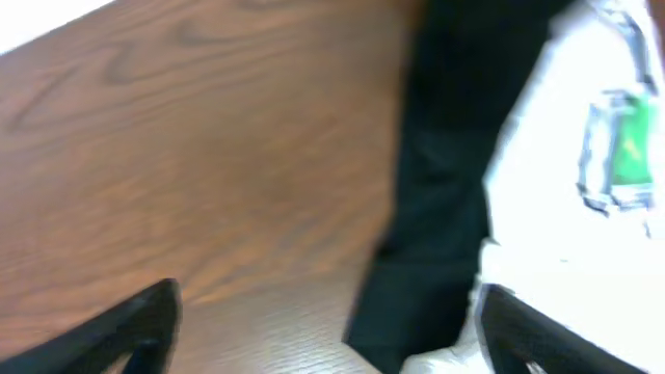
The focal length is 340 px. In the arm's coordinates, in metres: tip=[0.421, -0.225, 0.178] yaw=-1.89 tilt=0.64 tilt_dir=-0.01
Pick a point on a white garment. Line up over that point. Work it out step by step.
White garment: at (578, 263)
Spot straight below the gripper: (380, 269)
Gap right in the picture ≈ 0.134 m
Gap up in the picture ≈ 0.008 m
Picture right, in the arm's axes = (cos(yaw), sin(yaw)) = (cos(-1.89), sin(-1.89)) = (-0.314, -0.949)
Picture up, in the arm's axes = (-sin(yaw), cos(yaw)) = (0.949, -0.314)
Move = gap right · picture right + gap up · picture up = 0.134 · (-0.314, -0.949) + 0.008 · (0.949, -0.314) = (-0.034, -0.130) m
Target = tip + move = (0.421, -0.225) + (-0.034, -0.130) = (0.387, -0.355) m
Length of the move = √((-0.034)² + (-0.130)²) = 0.134 m
Lined up already (within 0.02 m)? 0.134 ≥ 0.02, so no
